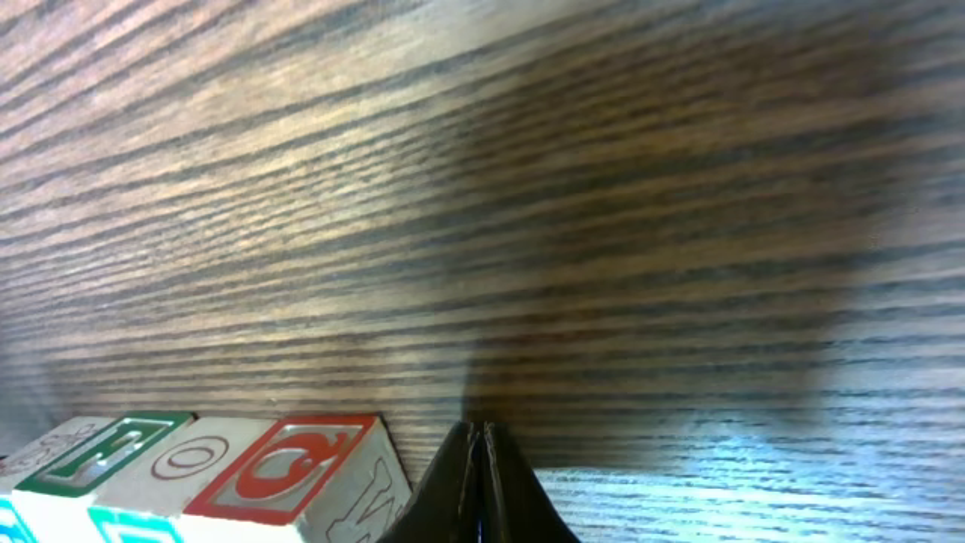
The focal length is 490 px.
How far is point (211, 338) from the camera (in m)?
0.11
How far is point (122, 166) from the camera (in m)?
0.10
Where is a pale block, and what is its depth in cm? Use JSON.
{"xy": [312, 487], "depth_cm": 8.8}
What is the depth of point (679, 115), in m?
0.06
